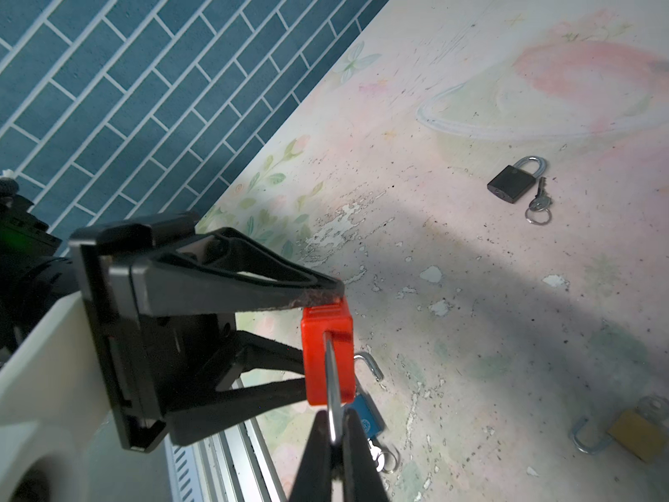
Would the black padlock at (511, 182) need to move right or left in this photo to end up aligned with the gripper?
Left
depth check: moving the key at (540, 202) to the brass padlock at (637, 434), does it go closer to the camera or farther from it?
Closer
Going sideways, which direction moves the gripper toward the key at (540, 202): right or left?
Right
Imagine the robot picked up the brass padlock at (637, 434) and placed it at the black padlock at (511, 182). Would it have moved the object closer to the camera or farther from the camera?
Farther
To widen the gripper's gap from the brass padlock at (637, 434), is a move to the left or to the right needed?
Left
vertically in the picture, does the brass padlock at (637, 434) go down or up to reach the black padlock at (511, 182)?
Up
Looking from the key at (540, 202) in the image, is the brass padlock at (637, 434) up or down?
Down
